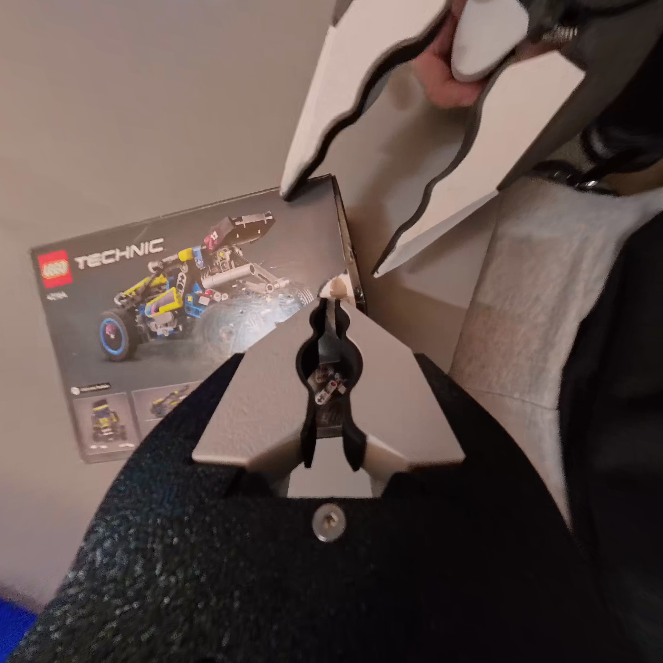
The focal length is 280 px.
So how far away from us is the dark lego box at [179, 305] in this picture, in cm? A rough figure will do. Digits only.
16

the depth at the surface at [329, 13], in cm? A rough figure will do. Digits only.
20

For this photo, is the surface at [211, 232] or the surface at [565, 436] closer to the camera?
surface at [211, 232]

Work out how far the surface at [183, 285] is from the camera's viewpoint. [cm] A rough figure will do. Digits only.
16

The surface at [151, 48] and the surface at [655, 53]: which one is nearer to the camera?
surface at [655, 53]

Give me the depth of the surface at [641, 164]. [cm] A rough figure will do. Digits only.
22

